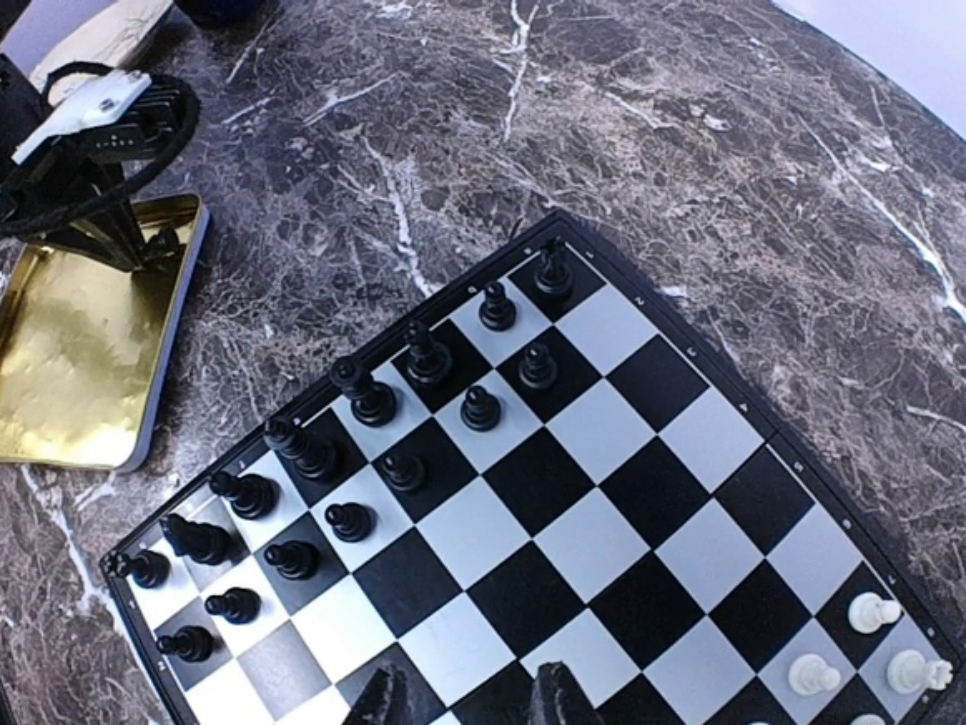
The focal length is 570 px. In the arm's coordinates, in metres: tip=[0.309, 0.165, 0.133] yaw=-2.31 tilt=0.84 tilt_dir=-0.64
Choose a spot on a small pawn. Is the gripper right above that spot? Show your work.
Small pawn: pixel (870, 611)
Going straight down, the gripper lands at: (505, 654)
Gap right in the picture ~ 0.142 m
Gap up in the picture ~ 0.001 m
Picture right, in the arm's axes = (cos(yaw), sin(yaw)) = (cos(-2.31), sin(-2.31)) = (-0.674, -0.739)
Picture up, in the arm's axes = (-sin(yaw), cos(yaw)) = (0.739, -0.674)
Move = gap right * picture right + gap up * picture up = 0.142 * (-0.674, -0.739) + 0.001 * (0.739, -0.674) = (-0.095, -0.106) m
Goal = tip + move = (0.309, 0.165) + (-0.095, -0.106) = (0.214, 0.059) m
Length of the move = sqrt((-0.095)**2 + (-0.106)**2) = 0.142 m
Lined up (within 0.02 m)? 0.142 >= 0.02, so no
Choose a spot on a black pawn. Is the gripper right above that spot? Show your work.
Black pawn: pixel (481, 411)
Going straight down, the gripper lands at: (505, 654)
Gap right in the picture ~ -0.007 m
Gap up in the picture ~ 0.091 m
Picture right, in the arm's axes = (cos(yaw), sin(yaw)) = (cos(-2.31), sin(-2.31)) = (-0.674, -0.739)
Picture up, in the arm's axes = (-sin(yaw), cos(yaw)) = (0.739, -0.674)
Move = gap right * picture right + gap up * picture up = -0.007 * (-0.674, -0.739) + 0.091 * (0.739, -0.674) = (0.072, -0.056) m
Goal = tip + move = (0.309, 0.165) + (0.072, -0.056) = (0.381, 0.109) m
Length of the move = sqrt(0.072**2 + (-0.056)**2) = 0.091 m
Lined up (within 0.02 m)? 0.091 >= 0.02, so no
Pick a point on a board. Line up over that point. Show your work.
Board: pixel (640, 532)
Going straight down, the gripper lands at: (505, 654)
Gap right in the picture ~ 0.051 m
Gap up in the picture ~ 0.042 m
Picture right, in the arm's axes = (cos(yaw), sin(yaw)) = (cos(-2.31), sin(-2.31)) = (-0.674, -0.739)
Picture up, in the arm's axes = (-sin(yaw), cos(yaw)) = (0.739, -0.674)
Move = gap right * picture right + gap up * picture up = 0.051 * (-0.674, -0.739) + 0.042 * (0.739, -0.674) = (-0.003, -0.066) m
Goal = tip + move = (0.309, 0.165) + (-0.003, -0.066) = (0.306, 0.099) m
Length of the move = sqrt((-0.003)**2 + (-0.066)**2) = 0.066 m
Already lined up (within 0.02 m)? 0.066 >= 0.02, so no
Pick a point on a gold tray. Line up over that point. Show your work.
Gold tray: pixel (72, 369)
Going straight down, the gripper lands at: (505, 654)
Gap right in the picture ~ -0.255 m
Gap up in the picture ~ 0.139 m
Picture right, in the arm's axes = (cos(yaw), sin(yaw)) = (cos(-2.31), sin(-2.31)) = (-0.674, -0.739)
Picture up, in the arm's axes = (-sin(yaw), cos(yaw)) = (0.739, -0.674)
Move = gap right * picture right + gap up * picture up = -0.255 * (-0.674, -0.739) + 0.139 * (0.739, -0.674) = (0.275, 0.095) m
Goal = tip + move = (0.309, 0.165) + (0.275, 0.095) = (0.584, 0.260) m
Length of the move = sqrt(0.275**2 + 0.095**2) = 0.291 m
Already lined up (within 0.02 m)? 0.291 >= 0.02, so no
